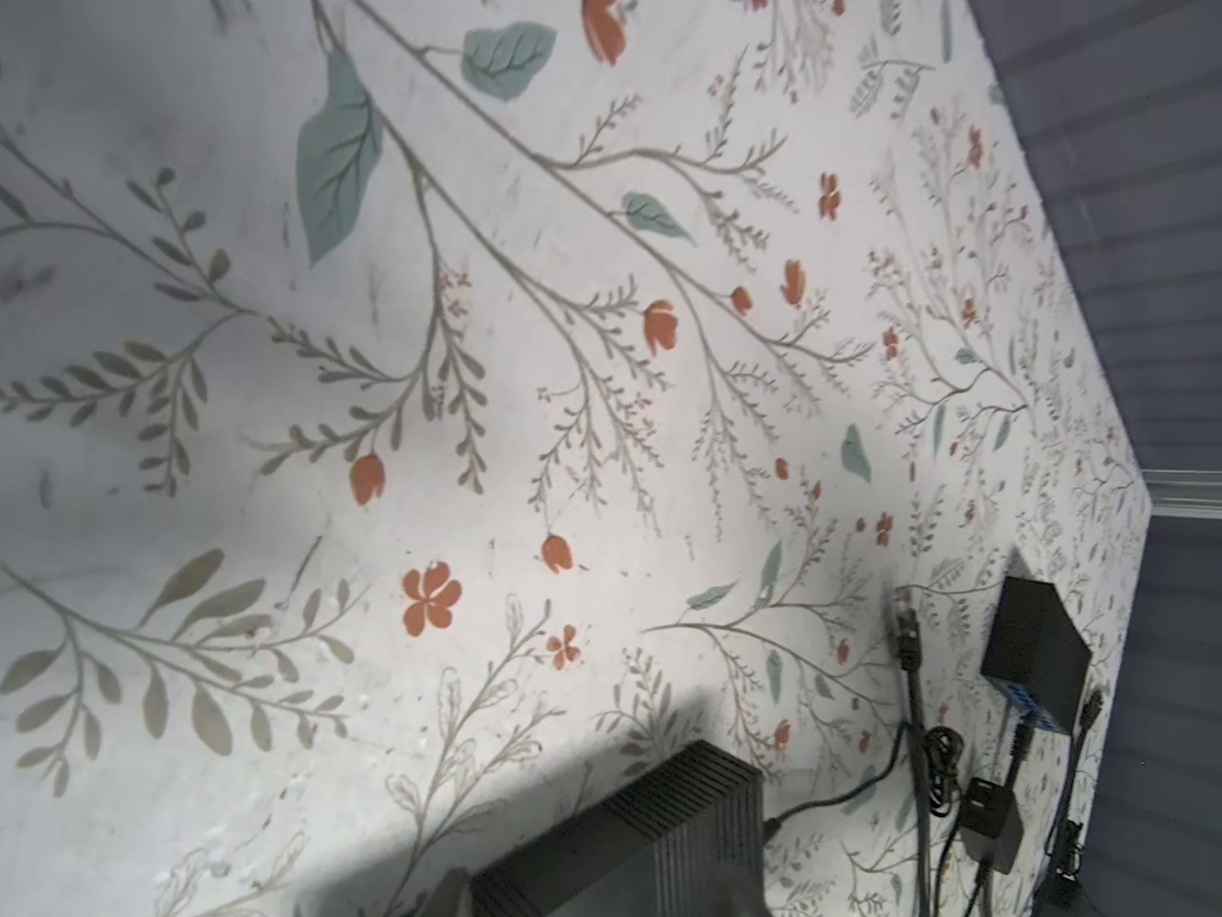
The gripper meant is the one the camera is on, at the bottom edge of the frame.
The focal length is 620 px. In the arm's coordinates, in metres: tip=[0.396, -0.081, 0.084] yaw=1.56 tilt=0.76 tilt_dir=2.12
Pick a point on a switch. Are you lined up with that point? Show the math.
Switch: at (684, 799)
Spot straight below the gripper: (392, 749)
Gap right in the picture ≈ 0.085 m
Gap up in the picture ≈ -0.031 m
Picture right, in the arm's axes = (cos(yaw), sin(yaw)) = (cos(1.56), sin(1.56)) = (0.011, 1.000)
Picture up, in the arm's axes = (-sin(yaw), cos(yaw)) = (-1.000, 0.011)
Move = gap right · picture right + gap up · picture up = 0.085 · (0.011, 1.000) + (-0.031) · (-1.000, 0.011) = (0.032, 0.085) m
Target = tip + move = (0.396, -0.081) + (0.032, 0.085) = (0.428, 0.004) m
Length of the move = √(0.032² + 0.085²) = 0.091 m
Lined up (within 0.02 m)? 0.091 ≥ 0.02, so no
